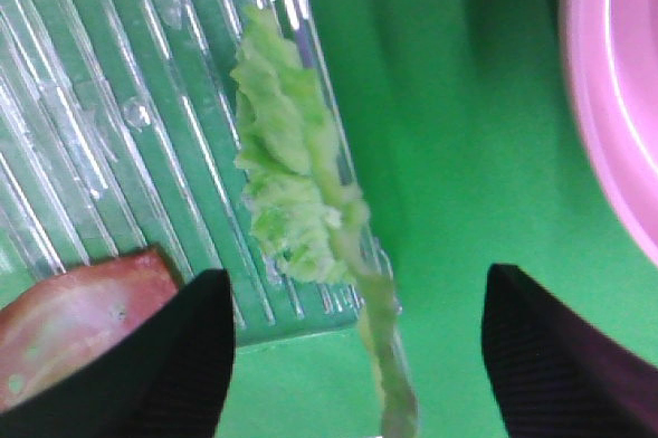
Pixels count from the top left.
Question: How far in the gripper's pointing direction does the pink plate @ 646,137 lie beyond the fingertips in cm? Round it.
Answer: Ignoring sideways offset, the pink plate @ 646,137 is ahead of the fingertips along the gripper's axis by 5 cm.

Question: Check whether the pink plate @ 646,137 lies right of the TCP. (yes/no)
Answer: yes

